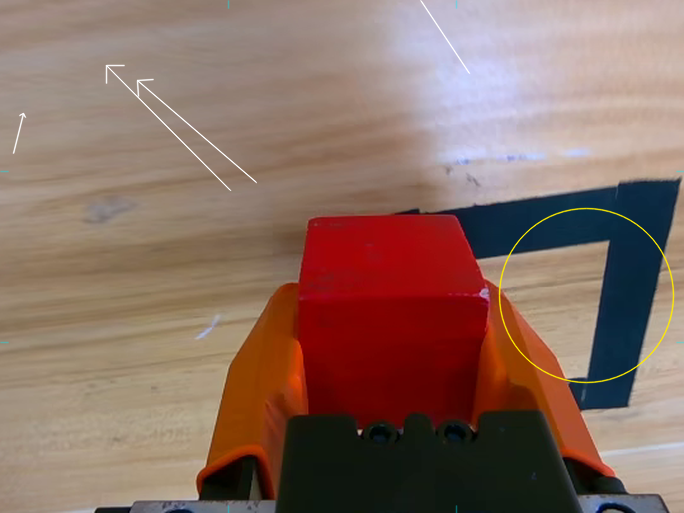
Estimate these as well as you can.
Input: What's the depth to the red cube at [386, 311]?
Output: 10.8 cm.
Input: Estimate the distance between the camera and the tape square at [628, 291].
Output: 17.5 cm.
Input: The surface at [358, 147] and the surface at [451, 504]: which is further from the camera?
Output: The surface at [358, 147].
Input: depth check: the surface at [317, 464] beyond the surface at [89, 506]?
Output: No.
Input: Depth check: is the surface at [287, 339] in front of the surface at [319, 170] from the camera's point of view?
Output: Yes.
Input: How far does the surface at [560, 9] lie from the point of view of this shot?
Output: 13.0 cm.
